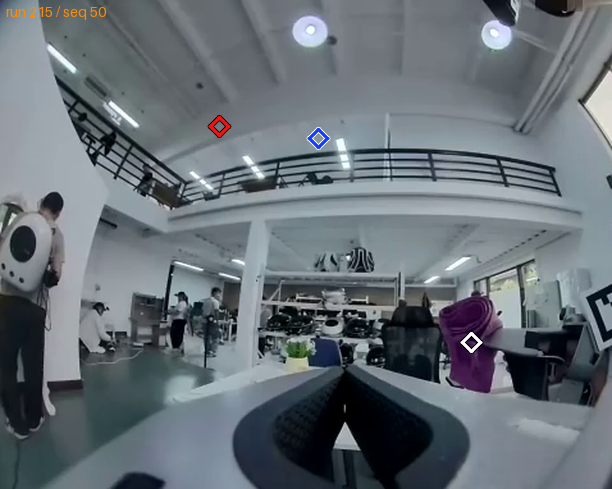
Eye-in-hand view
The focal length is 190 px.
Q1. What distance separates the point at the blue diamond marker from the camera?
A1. 5.86m

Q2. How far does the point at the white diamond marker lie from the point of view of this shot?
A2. 0.15m

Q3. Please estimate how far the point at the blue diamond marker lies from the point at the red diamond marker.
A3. 2.88m

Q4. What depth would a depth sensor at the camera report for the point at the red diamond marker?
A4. 4.88m

